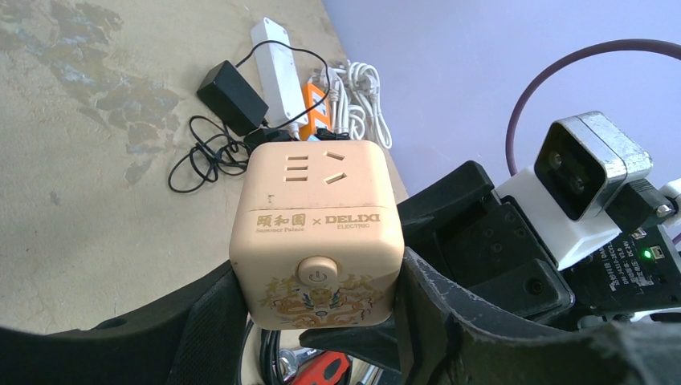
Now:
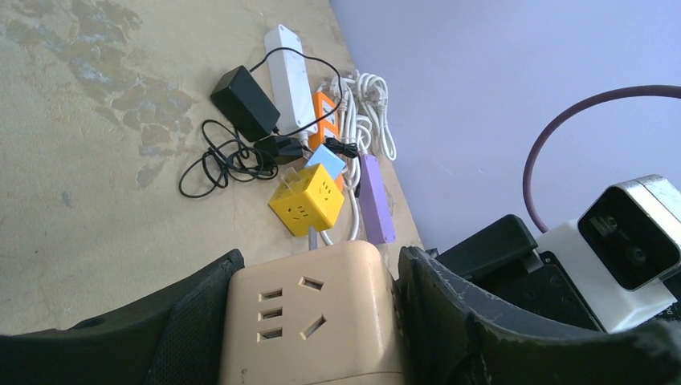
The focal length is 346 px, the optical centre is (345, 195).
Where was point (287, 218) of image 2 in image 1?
hidden
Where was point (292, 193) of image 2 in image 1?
hidden
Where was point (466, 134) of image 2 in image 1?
[463, 118]
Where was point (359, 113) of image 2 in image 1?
[352, 103]
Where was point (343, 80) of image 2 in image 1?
[332, 70]
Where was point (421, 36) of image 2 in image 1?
[412, 22]
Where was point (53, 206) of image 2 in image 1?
[42, 205]
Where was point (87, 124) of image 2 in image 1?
[72, 125]
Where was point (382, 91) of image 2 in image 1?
[373, 79]
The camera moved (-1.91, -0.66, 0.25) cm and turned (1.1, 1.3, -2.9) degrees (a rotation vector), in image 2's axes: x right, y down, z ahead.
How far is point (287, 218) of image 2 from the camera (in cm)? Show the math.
Match in image 1: hidden, so can't triangulate
Estimated depth ≈ 41.3 cm
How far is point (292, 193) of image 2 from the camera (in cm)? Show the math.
Match in image 1: hidden, so can't triangulate
Estimated depth ≈ 39.3 cm
